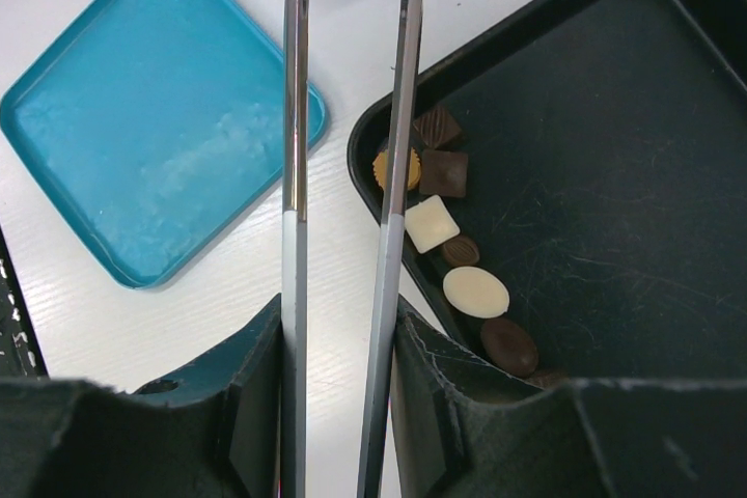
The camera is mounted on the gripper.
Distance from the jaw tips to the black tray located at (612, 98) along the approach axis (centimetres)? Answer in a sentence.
The fingertips would draw even with the black tray located at (612, 98) after a forward move of 16.3 centimeters.
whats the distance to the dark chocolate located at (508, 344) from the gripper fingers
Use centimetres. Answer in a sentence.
The distance separating the dark chocolate located at (508, 344) from the fingertips is 14.8 centimeters.
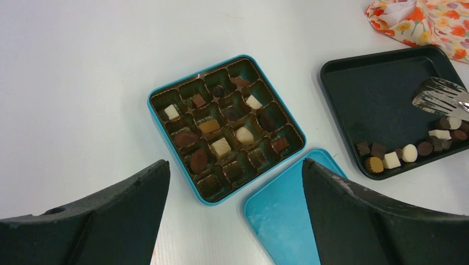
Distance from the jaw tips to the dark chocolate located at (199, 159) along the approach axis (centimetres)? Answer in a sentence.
The fingertips would draw even with the dark chocolate located at (199, 159) after a forward move of 11.3 centimeters.
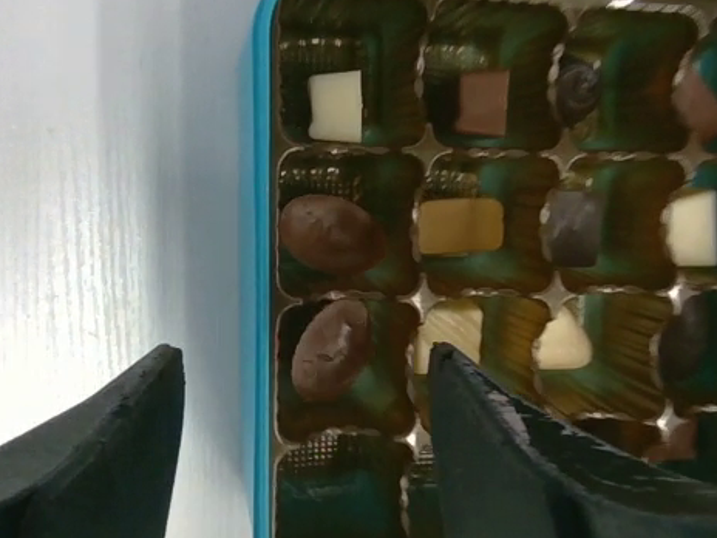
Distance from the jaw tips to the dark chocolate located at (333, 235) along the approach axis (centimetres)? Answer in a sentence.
The fingertips would draw even with the dark chocolate located at (333, 235) after a forward move of 6.4 centimeters.
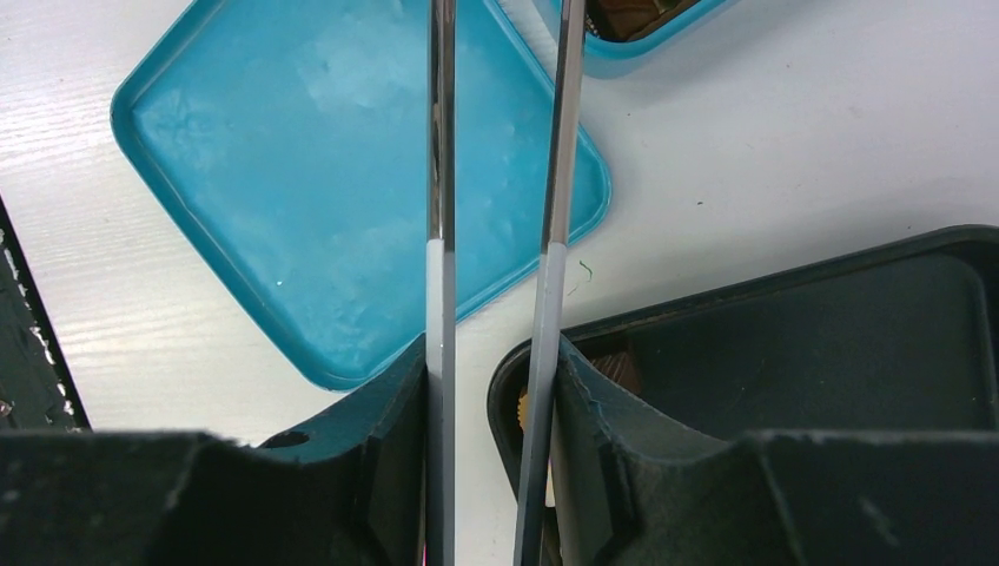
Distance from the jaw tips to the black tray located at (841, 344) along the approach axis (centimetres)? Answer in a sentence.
The fingertips would draw even with the black tray located at (841, 344) after a forward move of 4.5 centimeters.
